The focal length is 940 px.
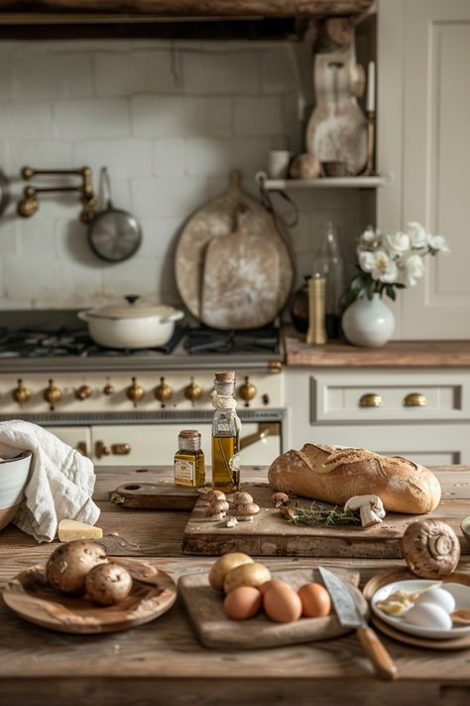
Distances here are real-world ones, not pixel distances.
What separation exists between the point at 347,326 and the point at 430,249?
0.40 metres

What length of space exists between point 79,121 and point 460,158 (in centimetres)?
154

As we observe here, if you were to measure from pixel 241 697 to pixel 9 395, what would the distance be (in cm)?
224

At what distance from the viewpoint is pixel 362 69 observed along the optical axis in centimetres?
354

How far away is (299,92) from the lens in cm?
381

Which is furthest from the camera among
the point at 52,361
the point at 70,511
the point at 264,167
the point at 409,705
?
the point at 264,167

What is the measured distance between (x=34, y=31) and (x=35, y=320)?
1.17 metres

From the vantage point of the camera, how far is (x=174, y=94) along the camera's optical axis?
3824 millimetres

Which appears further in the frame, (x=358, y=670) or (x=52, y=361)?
(x=52, y=361)

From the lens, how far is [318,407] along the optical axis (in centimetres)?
326

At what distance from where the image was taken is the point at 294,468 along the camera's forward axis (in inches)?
71.0

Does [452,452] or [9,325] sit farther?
[9,325]

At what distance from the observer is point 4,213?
389cm

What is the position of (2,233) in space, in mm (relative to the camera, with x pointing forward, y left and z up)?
(3906, 971, 497)

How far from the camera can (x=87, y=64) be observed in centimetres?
380

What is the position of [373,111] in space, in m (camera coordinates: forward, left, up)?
(3.47, -0.51, 0.89)

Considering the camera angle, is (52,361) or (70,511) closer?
(70,511)

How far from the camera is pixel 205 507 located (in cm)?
173

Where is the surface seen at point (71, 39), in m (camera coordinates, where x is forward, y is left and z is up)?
(3.77, 0.66, 1.26)

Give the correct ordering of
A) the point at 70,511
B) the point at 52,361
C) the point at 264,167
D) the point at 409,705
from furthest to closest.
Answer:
the point at 264,167, the point at 52,361, the point at 70,511, the point at 409,705

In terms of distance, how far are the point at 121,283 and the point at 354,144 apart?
1127 millimetres

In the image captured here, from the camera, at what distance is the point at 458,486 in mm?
1961

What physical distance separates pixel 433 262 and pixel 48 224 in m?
1.59
